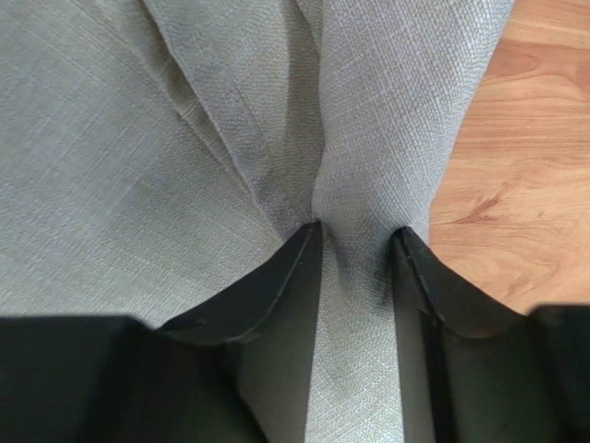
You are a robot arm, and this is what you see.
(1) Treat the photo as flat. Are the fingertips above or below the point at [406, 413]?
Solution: above
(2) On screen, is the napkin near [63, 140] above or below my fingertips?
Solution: above
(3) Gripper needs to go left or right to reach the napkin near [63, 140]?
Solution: left
